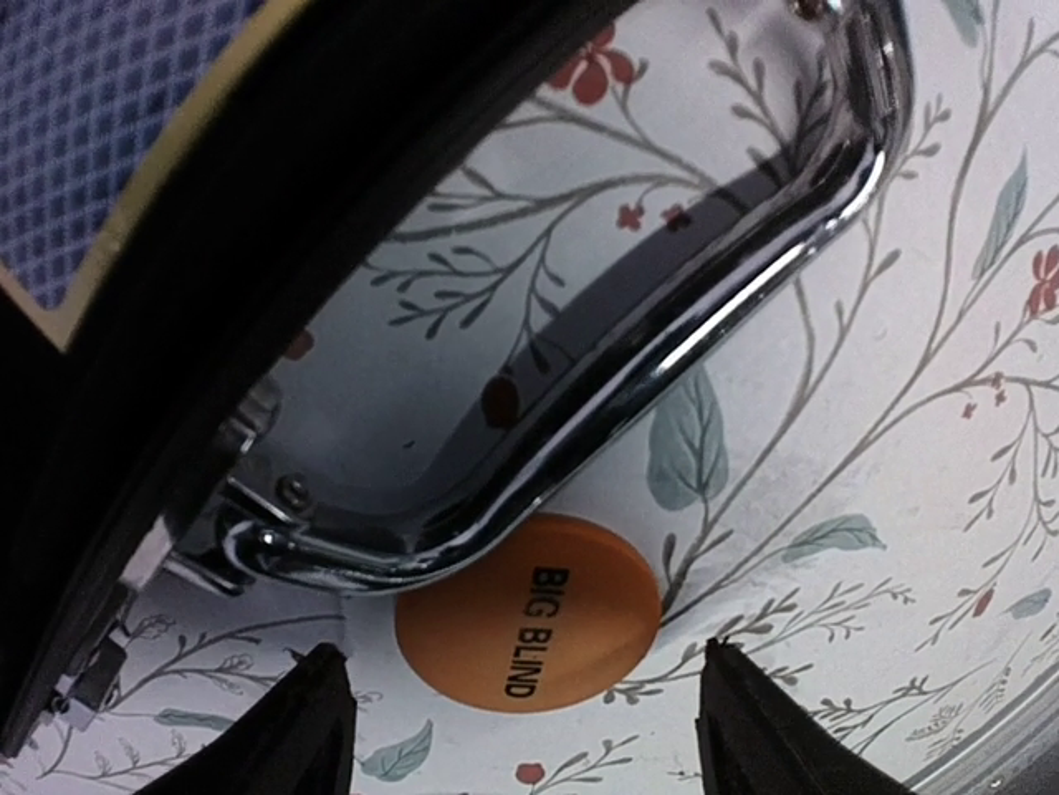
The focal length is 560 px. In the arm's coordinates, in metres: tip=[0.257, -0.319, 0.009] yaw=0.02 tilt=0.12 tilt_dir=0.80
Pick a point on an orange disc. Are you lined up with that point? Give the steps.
Orange disc: at (541, 625)
Spot straight below the gripper: (525, 663)
Offset right in the picture ~ 0.003 m
Offset up in the picture ~ 0.010 m
Picture right, in the arm's axes = (cos(yaw), sin(yaw)) = (cos(0.02), sin(0.02)) = (1.000, 0.020)
Picture up, in the arm's axes = (-sin(yaw), cos(yaw)) = (-0.020, 1.000)
Move = offset right * picture right + offset up * picture up = 0.003 * (1.000, 0.020) + 0.010 * (-0.020, 1.000) = (0.003, 0.010) m
Goal = tip + move = (0.257, -0.319) + (0.003, 0.010) = (0.260, -0.309) m
Distance to move = sqrt(0.003**2 + 0.010**2) = 0.010 m
Lined up (within 0.02 m)? 0.010 < 0.02, so yes
